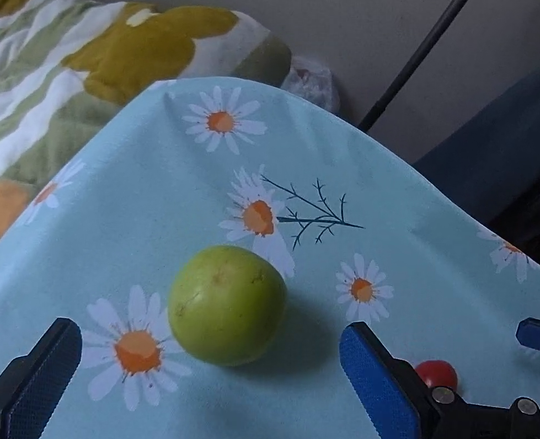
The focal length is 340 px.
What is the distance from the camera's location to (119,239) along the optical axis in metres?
0.17

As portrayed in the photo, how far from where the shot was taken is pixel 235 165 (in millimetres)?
209

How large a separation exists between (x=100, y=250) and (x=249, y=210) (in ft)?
0.28

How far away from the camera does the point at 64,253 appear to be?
157 millimetres

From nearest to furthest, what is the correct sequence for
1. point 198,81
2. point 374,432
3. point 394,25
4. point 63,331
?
point 63,331, point 374,432, point 198,81, point 394,25

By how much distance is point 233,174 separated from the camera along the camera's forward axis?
206 millimetres

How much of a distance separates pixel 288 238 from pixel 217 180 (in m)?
0.06

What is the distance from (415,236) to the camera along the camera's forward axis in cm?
21.6

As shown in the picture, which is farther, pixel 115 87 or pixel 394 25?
pixel 394 25

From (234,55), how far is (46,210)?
1.029ft

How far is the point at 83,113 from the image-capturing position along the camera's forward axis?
1.136 feet

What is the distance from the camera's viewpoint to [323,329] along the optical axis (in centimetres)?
17.5

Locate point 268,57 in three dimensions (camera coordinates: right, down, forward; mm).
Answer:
(5, -219, 425)

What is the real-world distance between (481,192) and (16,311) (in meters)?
0.46

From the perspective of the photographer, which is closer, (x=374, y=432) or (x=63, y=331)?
(x=63, y=331)

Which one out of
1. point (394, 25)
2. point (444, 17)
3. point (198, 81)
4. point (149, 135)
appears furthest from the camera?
point (394, 25)

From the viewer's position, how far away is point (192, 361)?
15.0 centimetres

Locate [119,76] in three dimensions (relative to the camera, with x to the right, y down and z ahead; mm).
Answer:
(-179, -180, 365)

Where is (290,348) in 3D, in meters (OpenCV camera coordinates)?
(0.012, 0.065, 0.166)

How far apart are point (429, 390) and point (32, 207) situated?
220 mm

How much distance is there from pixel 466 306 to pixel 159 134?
240 mm

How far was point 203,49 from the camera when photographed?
0.37m

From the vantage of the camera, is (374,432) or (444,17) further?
(444,17)
